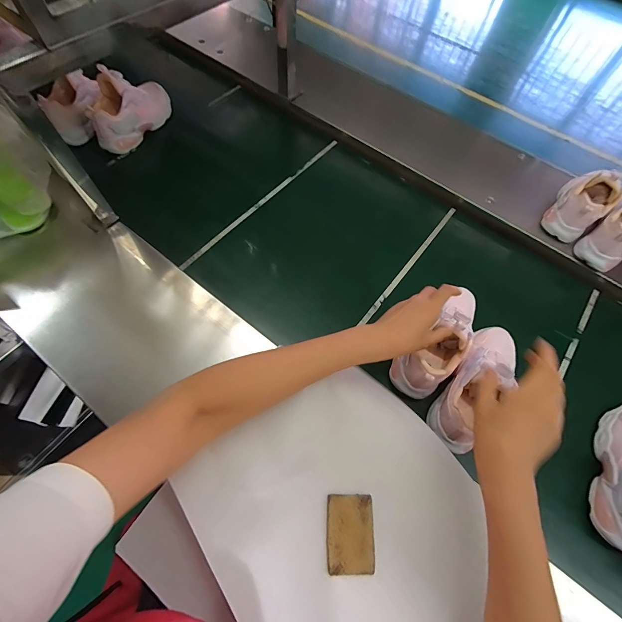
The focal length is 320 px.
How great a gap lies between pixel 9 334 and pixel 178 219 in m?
0.63

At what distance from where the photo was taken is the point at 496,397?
1.153 ft

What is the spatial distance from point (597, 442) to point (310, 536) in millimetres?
472

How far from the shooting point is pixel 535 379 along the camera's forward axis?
1.100 feet

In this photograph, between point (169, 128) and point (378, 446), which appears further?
point (169, 128)

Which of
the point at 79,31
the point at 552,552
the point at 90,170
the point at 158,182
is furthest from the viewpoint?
the point at 158,182

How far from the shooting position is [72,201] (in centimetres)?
65.9

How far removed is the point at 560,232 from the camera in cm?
62.5

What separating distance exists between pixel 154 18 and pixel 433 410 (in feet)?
2.34

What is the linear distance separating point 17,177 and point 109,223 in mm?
203

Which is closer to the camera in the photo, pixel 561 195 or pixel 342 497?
pixel 342 497

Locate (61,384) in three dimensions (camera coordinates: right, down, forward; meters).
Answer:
(-0.637, 0.187, 0.815)

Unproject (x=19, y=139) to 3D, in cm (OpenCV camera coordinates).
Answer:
(-48.6, -28.6, 53.3)

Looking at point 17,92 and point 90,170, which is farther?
point 90,170

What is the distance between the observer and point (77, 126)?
69.6 centimetres

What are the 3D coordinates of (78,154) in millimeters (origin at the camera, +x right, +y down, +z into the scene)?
(-526, -355, 725)

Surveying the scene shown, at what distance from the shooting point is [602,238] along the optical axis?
0.58 meters

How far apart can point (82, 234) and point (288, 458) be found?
2.377 ft

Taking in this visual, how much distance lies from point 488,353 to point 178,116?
2.855ft

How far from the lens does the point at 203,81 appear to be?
79.5cm

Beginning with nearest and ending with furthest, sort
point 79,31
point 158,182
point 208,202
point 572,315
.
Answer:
1. point 79,31
2. point 572,315
3. point 158,182
4. point 208,202

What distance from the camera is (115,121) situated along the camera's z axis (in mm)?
676

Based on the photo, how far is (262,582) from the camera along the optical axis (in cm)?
30.5
